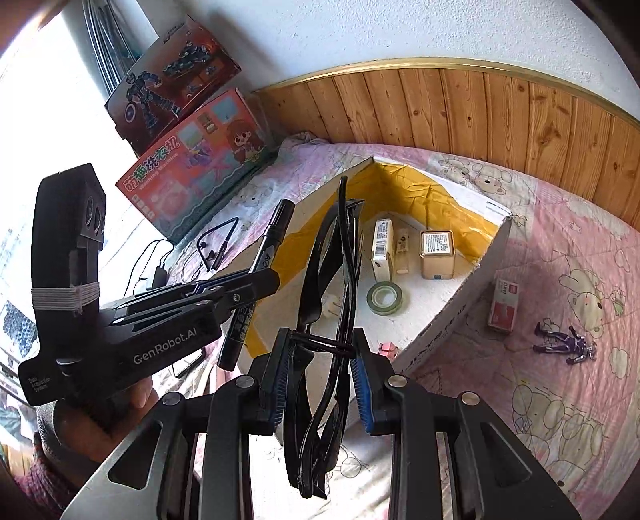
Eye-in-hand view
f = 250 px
<question>How far does the point at x=269, y=395 sit from the point at x=259, y=146? Measure in cm.</question>
<answer>approx 85.2 centimeters</answer>
<question>What is the depth value of the point at x=259, y=146? Measure in cm.</question>
<answer>Close to 75.5 centimeters.</answer>
<question>Give me the depth of the point at x=313, y=159. Measure in cm.</question>
<answer>It's about 62.3 centimeters away.</answer>
